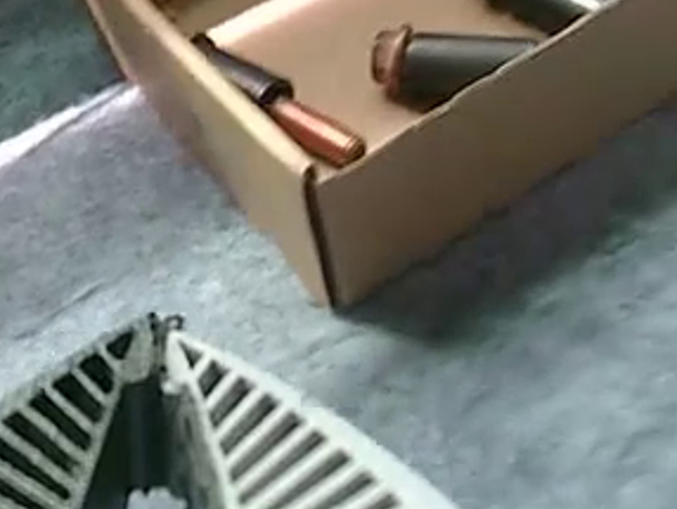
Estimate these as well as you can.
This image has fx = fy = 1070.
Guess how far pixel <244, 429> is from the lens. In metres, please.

About 0.11 m from the camera.

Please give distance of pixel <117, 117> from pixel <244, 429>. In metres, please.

~0.24 m

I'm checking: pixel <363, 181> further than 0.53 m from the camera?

no

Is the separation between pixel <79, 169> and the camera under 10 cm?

no

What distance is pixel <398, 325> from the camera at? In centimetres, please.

It's 27 cm away.

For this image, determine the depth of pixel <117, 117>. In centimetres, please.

34 cm or so.

